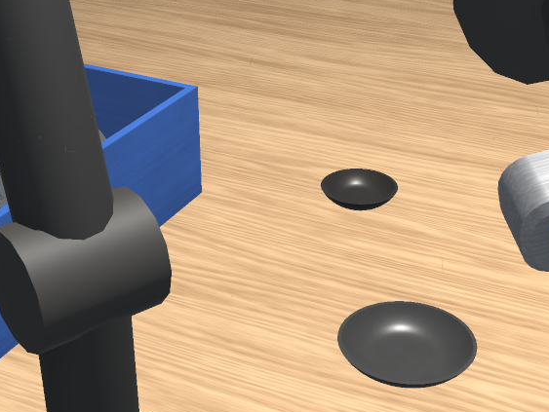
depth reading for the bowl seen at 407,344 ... 82 cm.
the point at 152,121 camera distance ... 94 cm.
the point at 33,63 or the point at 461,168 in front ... The point at 33,63.
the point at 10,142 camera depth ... 55 cm.
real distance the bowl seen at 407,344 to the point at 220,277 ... 19 cm.
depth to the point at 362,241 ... 97 cm.
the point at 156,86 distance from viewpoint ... 101 cm.
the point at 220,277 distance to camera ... 92 cm.
